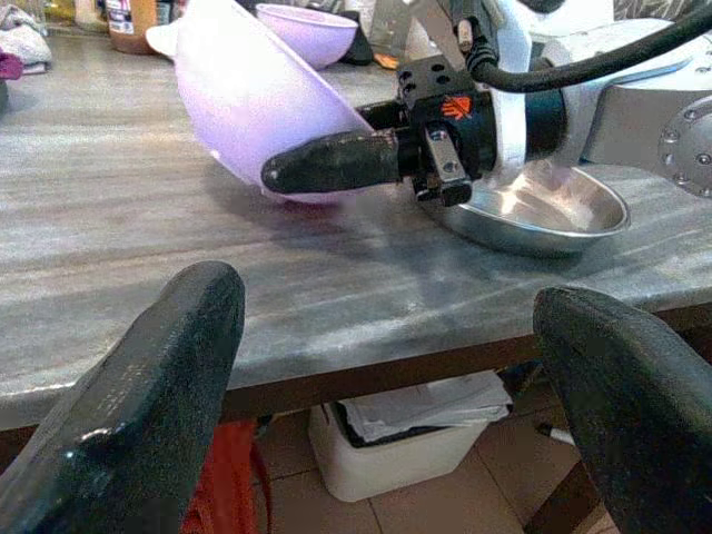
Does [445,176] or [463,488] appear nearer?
[445,176]

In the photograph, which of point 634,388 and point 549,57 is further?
point 549,57

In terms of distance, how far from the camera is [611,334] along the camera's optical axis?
2.93 inches

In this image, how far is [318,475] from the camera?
2.946 ft

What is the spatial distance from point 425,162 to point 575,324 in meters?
0.144

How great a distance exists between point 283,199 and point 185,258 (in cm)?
8.1

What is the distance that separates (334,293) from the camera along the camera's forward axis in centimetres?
21.5

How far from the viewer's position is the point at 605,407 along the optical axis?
75 millimetres

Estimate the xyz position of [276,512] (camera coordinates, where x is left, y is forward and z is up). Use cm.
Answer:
(16.2, 83.4, -45.9)

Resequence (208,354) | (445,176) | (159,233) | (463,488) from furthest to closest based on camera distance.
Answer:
1. (463,488)
2. (159,233)
3. (445,176)
4. (208,354)

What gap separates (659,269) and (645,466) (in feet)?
0.938

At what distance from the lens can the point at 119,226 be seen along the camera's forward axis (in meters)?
0.229

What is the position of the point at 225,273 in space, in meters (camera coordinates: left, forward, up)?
(0.028, 0.091, -0.001)

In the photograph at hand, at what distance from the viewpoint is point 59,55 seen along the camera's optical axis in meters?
0.469

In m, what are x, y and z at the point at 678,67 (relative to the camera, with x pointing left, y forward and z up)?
(-0.133, 0.188, 0.085)

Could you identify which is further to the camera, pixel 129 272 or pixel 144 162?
pixel 144 162

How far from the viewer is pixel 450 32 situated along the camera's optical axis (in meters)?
0.201

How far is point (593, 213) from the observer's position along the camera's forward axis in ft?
0.997

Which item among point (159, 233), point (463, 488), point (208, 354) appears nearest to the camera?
point (208, 354)

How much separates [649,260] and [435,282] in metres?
0.177

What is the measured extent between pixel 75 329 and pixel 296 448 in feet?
2.763

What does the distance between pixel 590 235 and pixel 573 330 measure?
19.0 centimetres

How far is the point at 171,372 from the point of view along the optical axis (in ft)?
0.208
